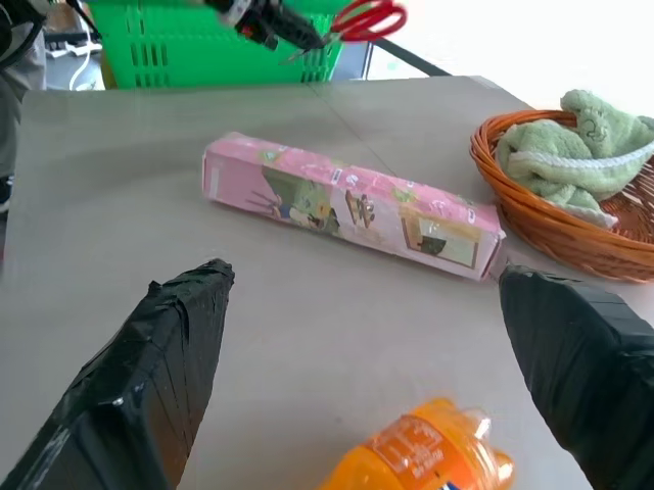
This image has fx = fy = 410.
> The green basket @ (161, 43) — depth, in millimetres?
About 532 millimetres.
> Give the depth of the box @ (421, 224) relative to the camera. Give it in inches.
Depth: 13.1 inches.
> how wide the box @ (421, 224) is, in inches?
Around 2.5 inches across.
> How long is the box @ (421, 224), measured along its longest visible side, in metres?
I make the box @ (421, 224) about 0.264 metres.
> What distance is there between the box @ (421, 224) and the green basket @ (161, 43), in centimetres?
Estimated: 43.7 centimetres.
